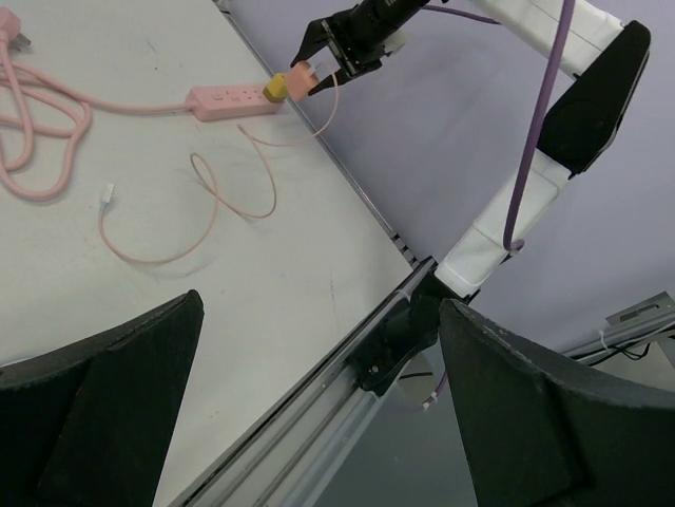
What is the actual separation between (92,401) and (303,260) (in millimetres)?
521

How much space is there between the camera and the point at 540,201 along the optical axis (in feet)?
1.452

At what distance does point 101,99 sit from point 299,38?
1.570 ft

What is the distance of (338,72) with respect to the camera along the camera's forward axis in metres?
0.572

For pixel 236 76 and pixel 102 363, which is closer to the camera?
pixel 102 363

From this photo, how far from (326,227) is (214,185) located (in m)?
0.199

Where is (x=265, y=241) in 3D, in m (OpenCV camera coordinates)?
(-0.098, -0.021, 0.573)

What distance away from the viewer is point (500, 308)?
822mm

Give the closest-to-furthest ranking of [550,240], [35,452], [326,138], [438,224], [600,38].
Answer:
[35,452] < [600,38] < [550,240] < [438,224] < [326,138]

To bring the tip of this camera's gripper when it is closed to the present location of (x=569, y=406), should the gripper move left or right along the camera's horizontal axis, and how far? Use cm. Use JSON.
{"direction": "right", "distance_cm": 4.3}

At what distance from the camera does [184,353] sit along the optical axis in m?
0.133

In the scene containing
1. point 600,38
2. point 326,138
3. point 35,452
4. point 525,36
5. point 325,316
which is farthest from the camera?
point 326,138

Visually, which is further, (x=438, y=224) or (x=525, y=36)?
(x=438, y=224)

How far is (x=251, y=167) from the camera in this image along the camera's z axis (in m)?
0.635

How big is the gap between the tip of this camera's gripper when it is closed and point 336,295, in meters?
0.466

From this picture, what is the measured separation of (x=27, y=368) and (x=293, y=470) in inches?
15.80

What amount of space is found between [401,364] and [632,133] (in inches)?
19.72

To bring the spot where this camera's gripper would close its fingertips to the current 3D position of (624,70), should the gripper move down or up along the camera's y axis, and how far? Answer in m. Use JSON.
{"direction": "up", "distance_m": 0.187}

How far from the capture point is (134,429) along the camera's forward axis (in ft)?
0.332

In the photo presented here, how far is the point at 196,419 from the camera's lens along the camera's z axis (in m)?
0.389

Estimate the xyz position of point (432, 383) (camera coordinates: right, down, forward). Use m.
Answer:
(0.153, 0.201, 0.650)

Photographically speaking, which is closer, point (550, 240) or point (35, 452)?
point (35, 452)

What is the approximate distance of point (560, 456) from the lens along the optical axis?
6.8 cm

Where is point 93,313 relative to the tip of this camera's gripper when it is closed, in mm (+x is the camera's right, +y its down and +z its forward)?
(-217, 35, 227)

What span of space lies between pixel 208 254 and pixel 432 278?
0.281m

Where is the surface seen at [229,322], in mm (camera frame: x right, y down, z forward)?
(-121, 75, 467)

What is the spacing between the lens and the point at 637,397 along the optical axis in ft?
0.208
